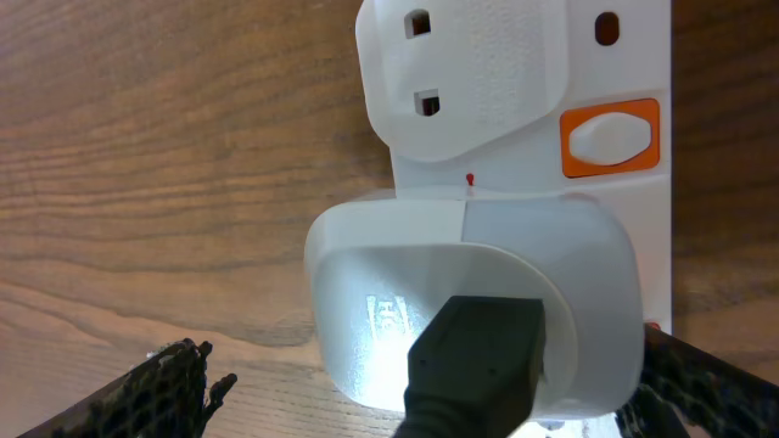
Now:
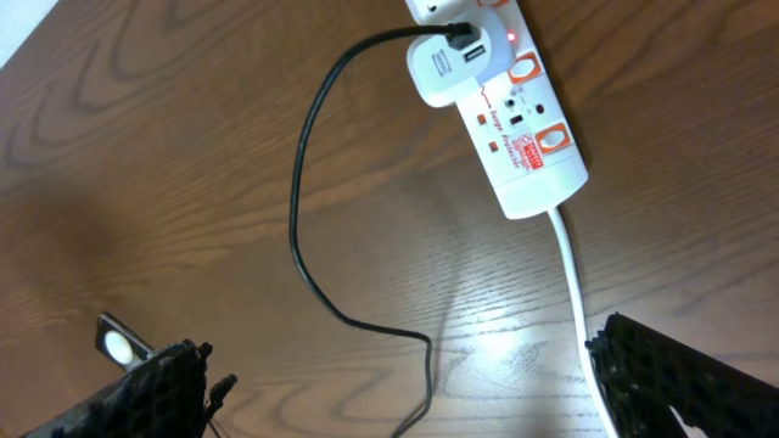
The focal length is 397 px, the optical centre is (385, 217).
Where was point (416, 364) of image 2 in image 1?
out of view
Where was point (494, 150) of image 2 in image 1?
out of view
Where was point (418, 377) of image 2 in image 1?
out of view
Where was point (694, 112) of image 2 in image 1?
out of view
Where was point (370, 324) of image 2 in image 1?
out of view
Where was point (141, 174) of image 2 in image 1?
out of view
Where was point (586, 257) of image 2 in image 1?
out of view
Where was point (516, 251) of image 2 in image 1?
out of view
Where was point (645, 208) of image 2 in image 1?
out of view
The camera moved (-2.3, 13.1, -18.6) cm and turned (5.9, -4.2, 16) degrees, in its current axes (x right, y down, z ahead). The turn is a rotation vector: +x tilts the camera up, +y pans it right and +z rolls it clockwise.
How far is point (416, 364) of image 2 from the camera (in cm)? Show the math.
In image 1: out of view, so can't triangulate
Depth ≈ 40.2 cm
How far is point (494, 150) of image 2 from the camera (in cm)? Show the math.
In image 1: out of view, so can't triangulate
Depth ≈ 29.5 cm
